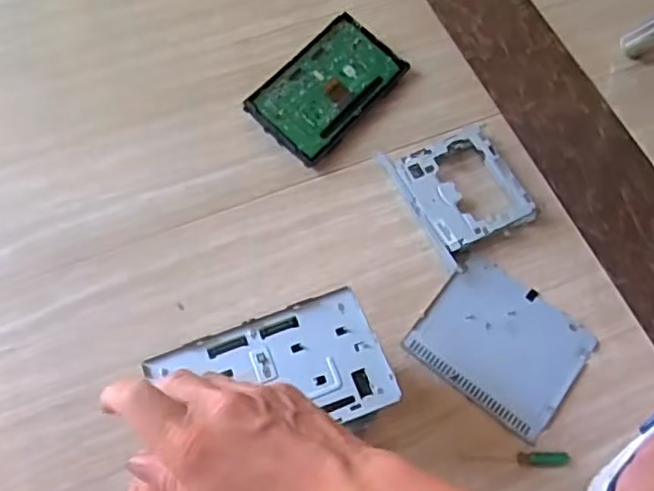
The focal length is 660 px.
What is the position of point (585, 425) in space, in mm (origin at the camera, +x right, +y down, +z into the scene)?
(283, 197, 723)

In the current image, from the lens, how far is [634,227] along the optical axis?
0.817m

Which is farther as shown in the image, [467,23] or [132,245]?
[467,23]

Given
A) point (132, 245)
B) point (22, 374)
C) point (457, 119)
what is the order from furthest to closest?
point (457, 119) → point (132, 245) → point (22, 374)

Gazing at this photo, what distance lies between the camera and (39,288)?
758 mm

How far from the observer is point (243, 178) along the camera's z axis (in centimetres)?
81.9

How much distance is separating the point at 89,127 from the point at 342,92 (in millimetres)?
328

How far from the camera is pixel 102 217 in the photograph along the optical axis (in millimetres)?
795

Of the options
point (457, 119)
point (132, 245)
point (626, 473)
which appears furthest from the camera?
point (457, 119)

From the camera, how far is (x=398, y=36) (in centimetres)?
92.0

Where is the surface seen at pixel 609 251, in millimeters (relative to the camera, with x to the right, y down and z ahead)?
(344, 7, 803)

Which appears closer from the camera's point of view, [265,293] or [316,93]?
[265,293]

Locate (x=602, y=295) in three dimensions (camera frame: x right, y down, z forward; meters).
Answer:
(0.328, 0.060, 0.785)

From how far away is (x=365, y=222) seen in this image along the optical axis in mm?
806

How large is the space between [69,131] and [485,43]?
571mm

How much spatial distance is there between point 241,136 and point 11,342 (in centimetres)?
36.3

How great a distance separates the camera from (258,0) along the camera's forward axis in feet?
3.078

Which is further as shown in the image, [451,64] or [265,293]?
[451,64]

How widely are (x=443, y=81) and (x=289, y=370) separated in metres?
0.507

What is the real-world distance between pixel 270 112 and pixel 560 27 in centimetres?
44.2

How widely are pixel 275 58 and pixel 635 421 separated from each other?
626 mm

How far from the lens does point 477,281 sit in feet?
2.581

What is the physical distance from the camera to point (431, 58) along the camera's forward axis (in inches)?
35.71
